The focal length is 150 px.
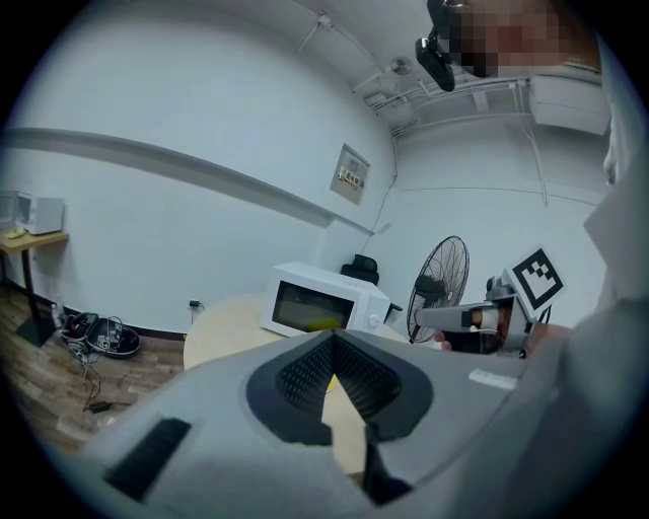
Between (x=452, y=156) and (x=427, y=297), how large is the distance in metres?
1.760

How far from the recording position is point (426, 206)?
1.568 metres

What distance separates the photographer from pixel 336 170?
56.63 inches

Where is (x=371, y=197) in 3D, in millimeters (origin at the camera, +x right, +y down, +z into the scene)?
(552, -744, 1778)

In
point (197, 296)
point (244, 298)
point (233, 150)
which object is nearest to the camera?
point (244, 298)

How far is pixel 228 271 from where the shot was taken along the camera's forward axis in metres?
1.148

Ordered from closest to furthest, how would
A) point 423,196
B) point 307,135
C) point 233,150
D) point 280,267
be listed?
point 280,267
point 233,150
point 307,135
point 423,196

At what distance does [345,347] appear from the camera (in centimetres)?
9.4

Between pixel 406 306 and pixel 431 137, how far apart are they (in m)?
2.288

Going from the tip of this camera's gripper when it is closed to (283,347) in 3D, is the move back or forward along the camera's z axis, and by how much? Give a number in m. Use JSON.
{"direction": "back", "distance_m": 0.026}

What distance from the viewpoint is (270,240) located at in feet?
4.323

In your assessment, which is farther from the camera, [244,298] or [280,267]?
[244,298]

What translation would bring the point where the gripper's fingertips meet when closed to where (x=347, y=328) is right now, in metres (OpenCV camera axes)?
(0.064, 0.202, 0.400)

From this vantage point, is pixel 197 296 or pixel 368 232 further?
pixel 368 232

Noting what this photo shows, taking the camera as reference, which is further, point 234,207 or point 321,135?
point 321,135

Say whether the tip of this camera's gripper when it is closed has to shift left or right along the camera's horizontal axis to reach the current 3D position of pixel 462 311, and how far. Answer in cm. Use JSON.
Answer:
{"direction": "right", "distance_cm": 14.8}

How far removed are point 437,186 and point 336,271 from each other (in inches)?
62.58

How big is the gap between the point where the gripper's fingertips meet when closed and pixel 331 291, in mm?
410

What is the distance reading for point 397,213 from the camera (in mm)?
1831

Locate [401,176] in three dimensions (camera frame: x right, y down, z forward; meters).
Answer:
(1.030, -1.120, 1.862)

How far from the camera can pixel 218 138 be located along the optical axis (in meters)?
0.772

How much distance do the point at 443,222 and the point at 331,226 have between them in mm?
1236

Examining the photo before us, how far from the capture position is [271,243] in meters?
1.329

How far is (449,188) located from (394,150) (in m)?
1.034

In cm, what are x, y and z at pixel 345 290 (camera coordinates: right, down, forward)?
(6.2, 11.3, 50.9)

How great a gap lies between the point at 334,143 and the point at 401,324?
2.053 metres

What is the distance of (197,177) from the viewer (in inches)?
33.91
